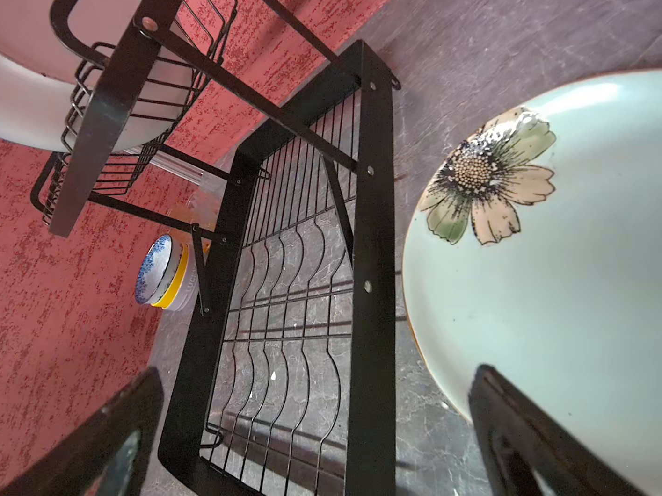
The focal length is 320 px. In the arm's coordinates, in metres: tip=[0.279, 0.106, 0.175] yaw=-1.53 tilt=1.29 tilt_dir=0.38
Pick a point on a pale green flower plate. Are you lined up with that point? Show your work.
Pale green flower plate: pixel (584, 267)
Where the gripper would land, going straight down: (527, 423)
Gap right in the image ≈ 0.061 m
Gap up in the image ≈ 0.064 m
Image right, in the arm's axes = (cos(yaw), sin(yaw)) = (cos(-1.53), sin(-1.53)) = (0.041, -0.999)
Image up, in the arm's axes = (-sin(yaw), cos(yaw)) = (0.999, 0.041)
Move = gap right * image right + gap up * image up = 0.061 * (0.041, -0.999) + 0.064 * (0.999, 0.041) = (0.066, -0.058) m
Goal = tip + move = (0.279, 0.106) + (0.066, -0.058) = (0.345, 0.048) m
Length of the move = sqrt(0.066^2 + (-0.058)^2) = 0.088 m
Lined up (within 0.02 m)? 0.088 >= 0.02, so no
